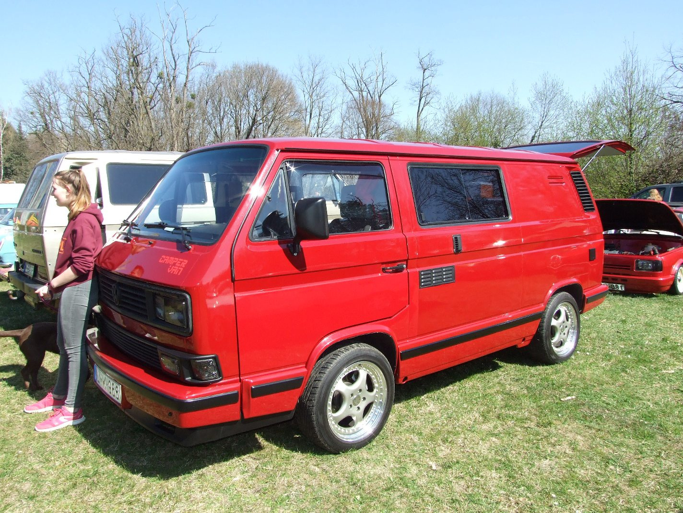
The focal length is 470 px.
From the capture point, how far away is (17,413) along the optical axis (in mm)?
4051

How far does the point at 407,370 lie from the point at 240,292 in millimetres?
1619

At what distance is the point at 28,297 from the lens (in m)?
6.23

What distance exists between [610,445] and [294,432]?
7.88 ft

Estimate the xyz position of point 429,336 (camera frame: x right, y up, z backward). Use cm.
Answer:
(71, -65, -386)

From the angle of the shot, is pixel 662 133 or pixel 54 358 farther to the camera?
pixel 662 133

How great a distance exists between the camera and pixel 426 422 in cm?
394

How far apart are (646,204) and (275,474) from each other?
7.50 meters

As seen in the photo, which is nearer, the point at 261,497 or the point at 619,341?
the point at 261,497

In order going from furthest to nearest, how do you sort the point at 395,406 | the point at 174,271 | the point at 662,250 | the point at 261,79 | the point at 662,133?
the point at 261,79 > the point at 662,133 > the point at 662,250 > the point at 395,406 > the point at 174,271

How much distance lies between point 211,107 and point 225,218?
36.8 m

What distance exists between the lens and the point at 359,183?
11.4ft

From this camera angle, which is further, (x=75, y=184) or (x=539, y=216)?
(x=539, y=216)

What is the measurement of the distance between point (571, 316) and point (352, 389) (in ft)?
10.5

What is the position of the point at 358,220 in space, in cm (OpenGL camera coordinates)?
(12, 26, -345)

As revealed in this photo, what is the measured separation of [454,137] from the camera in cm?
3044

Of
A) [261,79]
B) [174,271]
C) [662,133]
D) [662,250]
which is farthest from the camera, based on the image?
[261,79]

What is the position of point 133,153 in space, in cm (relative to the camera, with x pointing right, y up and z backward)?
(-310, 152, -705)

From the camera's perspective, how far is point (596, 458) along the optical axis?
339 cm

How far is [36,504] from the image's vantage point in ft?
9.46

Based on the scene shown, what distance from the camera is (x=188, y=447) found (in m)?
3.46

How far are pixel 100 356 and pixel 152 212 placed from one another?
1.14m

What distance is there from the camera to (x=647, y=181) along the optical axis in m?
19.8
